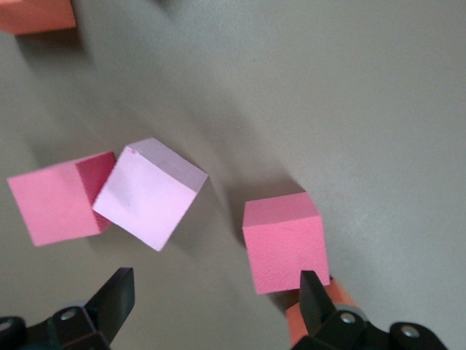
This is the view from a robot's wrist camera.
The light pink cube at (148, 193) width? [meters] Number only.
0.063
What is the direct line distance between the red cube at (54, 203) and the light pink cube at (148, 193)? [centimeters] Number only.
7.7
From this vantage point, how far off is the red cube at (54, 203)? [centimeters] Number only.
22.0
